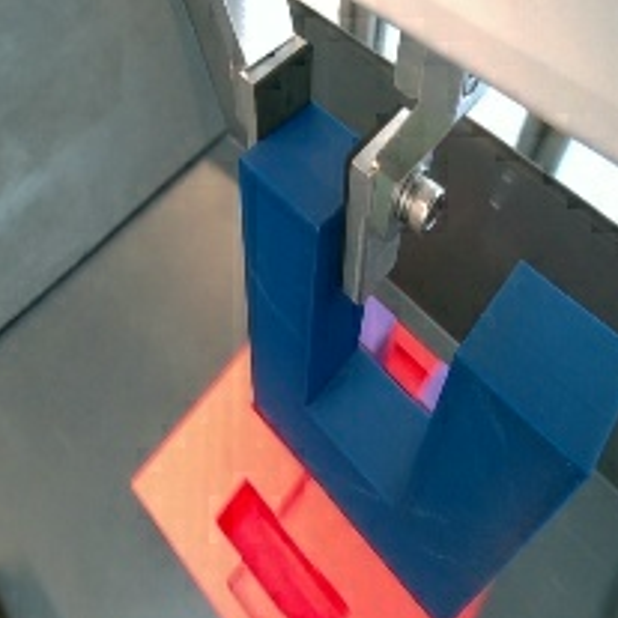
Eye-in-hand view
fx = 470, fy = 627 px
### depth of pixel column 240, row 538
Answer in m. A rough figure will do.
0.37 m

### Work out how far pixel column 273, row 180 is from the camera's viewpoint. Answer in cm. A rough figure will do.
12 cm

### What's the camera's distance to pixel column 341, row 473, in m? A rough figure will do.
0.17 m

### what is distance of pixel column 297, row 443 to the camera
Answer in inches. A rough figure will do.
7 in

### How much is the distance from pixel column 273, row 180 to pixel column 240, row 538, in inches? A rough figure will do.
12 in

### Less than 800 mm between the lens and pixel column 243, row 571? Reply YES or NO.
YES

